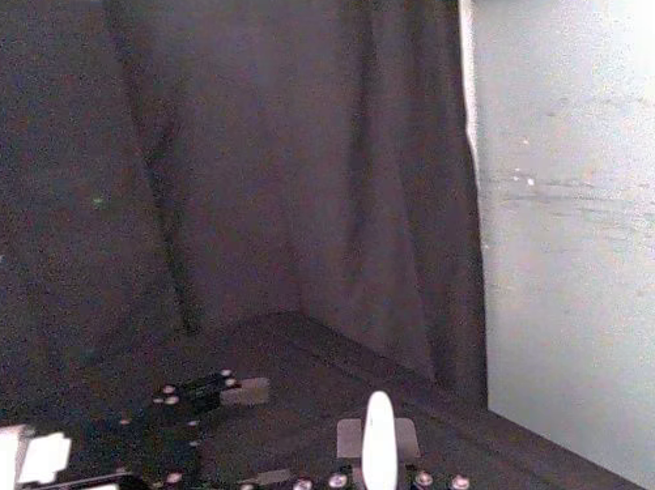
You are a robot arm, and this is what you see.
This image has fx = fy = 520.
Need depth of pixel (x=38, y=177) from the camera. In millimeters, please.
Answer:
Its depth is about 661 millimeters.
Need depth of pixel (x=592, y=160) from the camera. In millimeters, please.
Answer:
Its depth is about 672 millimeters.
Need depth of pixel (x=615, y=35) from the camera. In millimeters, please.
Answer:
Its depth is about 613 millimeters.
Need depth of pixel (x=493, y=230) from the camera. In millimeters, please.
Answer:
Its depth is about 840 millimeters.
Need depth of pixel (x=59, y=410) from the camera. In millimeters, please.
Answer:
Its depth is about 649 millimeters.
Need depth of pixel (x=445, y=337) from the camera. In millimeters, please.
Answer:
Its depth is about 882 millimeters.
